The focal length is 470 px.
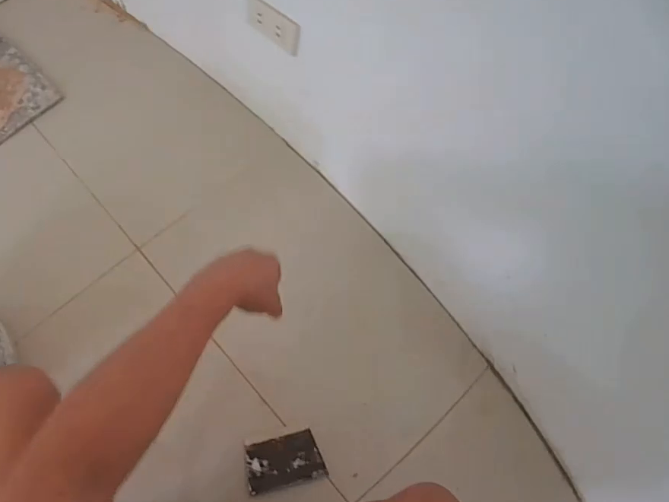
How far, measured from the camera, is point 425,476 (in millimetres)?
754

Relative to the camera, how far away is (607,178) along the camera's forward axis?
1.047m

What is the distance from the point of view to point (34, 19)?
105.0 cm

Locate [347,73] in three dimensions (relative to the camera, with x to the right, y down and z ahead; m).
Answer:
(0.050, -0.391, 1.001)

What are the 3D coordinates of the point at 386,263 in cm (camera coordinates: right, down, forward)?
(10.1, 2.2, 91.2)

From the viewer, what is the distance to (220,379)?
755 mm

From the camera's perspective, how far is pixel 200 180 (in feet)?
2.889

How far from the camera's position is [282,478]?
2.298 ft

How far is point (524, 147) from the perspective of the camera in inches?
42.11

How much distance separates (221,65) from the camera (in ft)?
3.206

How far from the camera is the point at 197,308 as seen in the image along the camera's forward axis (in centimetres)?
38.8

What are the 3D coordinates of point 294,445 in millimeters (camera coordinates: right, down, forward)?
(-54, 317, 727)
